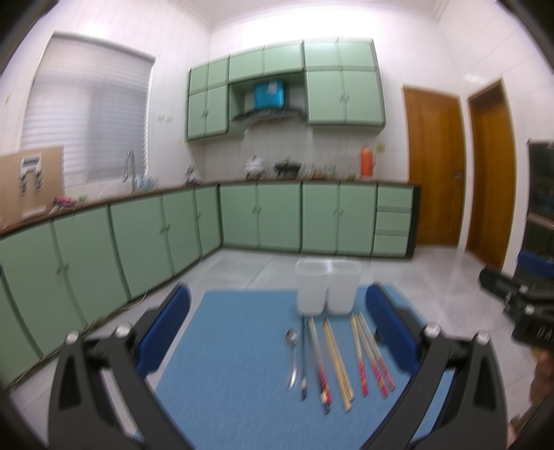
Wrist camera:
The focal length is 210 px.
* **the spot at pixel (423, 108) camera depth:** 1.87 meters.
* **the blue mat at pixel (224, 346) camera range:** 0.38 meters.
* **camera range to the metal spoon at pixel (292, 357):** 0.36 meters.
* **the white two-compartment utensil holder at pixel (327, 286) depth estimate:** 0.47 meters.
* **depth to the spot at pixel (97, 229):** 0.95 meters.
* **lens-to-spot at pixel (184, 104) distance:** 2.22 meters.
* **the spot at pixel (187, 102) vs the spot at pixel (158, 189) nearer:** The spot at pixel (158, 189).
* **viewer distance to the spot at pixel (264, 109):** 2.00 meters.
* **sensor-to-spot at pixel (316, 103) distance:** 1.86 meters.
